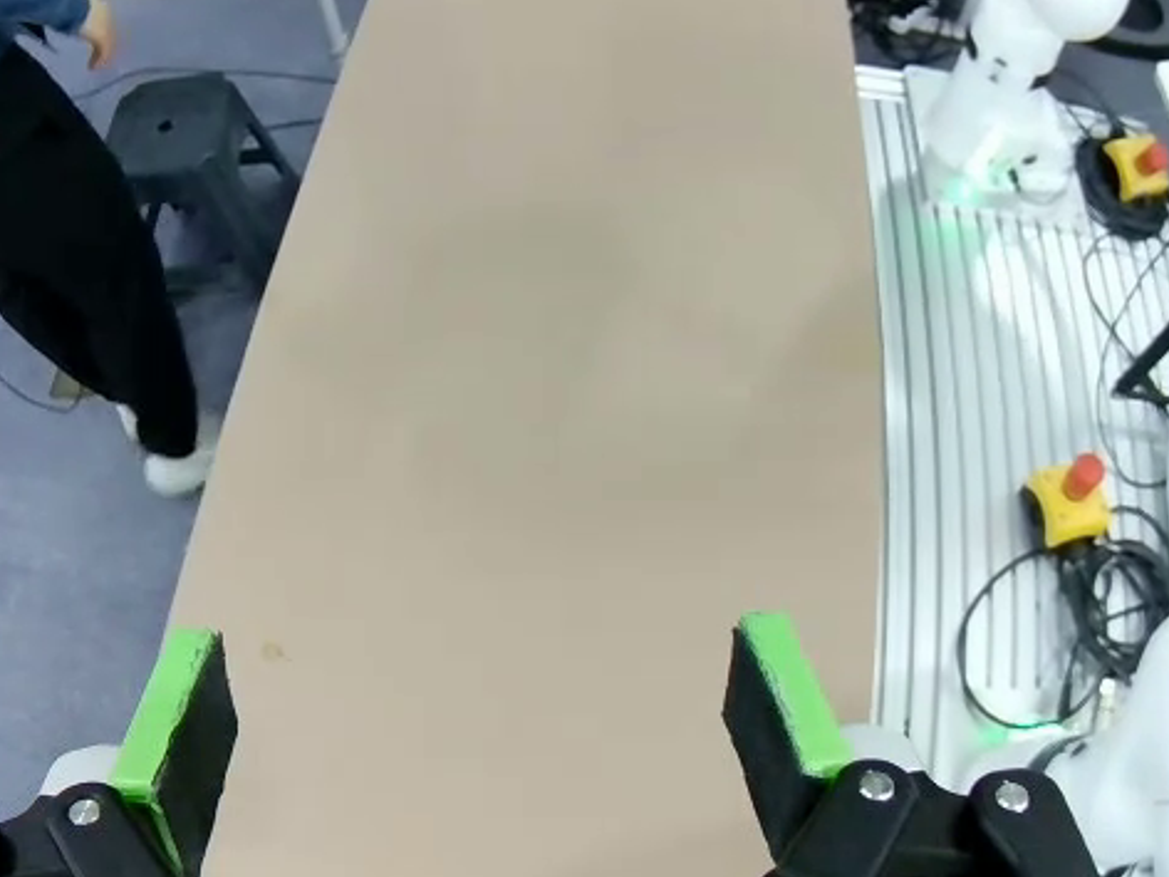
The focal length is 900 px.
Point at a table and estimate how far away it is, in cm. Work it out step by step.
Location: (583, 283)
Endpoints: (222, 447), (883, 451)
Size in the image = √((883 - 222)² + (451 - 447)²) = 661 px
True size ≈ 60.2 cm
Distance from the camera = focal length · true size / size in the image = 900 · 60.2 / 661 = 82.0 cm
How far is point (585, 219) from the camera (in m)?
0.879
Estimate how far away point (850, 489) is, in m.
0.731
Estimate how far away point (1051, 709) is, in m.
0.728
